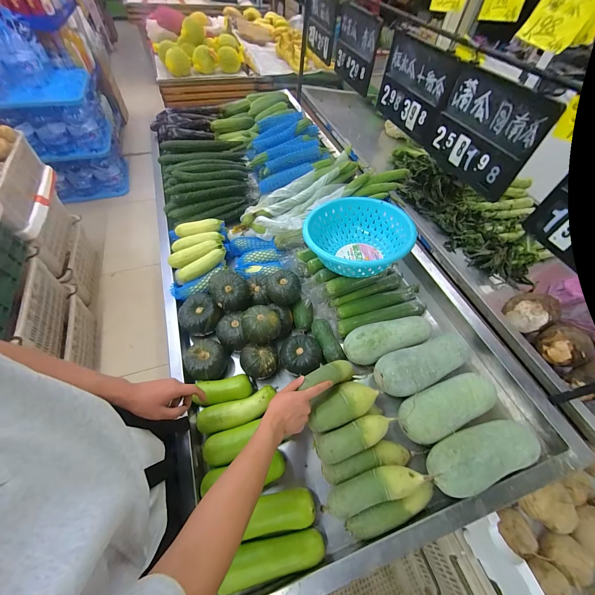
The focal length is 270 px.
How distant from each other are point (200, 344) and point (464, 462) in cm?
67.0

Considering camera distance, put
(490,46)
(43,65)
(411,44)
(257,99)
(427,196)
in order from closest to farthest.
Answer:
(490,46)
(411,44)
(427,196)
(257,99)
(43,65)

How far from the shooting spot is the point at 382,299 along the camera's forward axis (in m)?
0.826

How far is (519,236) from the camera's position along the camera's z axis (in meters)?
1.113

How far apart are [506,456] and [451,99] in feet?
2.877

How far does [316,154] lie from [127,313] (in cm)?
152.9

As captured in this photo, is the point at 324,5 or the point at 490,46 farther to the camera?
the point at 324,5

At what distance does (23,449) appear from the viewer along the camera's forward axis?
0.245 m

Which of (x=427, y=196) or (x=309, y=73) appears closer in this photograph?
(x=427, y=196)

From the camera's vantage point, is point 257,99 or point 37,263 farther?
point 257,99

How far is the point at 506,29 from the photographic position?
0.560 meters

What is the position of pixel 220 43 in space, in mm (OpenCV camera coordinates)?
(-574, -1884, 1970)

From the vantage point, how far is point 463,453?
533 millimetres

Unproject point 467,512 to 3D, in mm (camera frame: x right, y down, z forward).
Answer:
(325, 412, 508)

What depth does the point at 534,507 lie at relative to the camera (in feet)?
2.237

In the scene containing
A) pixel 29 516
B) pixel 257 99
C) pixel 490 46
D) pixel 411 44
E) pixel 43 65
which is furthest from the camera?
pixel 43 65

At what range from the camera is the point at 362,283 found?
2.709ft

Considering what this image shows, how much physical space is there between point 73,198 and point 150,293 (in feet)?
3.791

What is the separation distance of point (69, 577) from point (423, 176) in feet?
4.762

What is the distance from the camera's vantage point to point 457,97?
0.707 m

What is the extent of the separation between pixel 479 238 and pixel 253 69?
6.922 feet

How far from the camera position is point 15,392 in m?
0.300

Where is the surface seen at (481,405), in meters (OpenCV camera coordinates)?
(0.410, 0.241, 0.592)
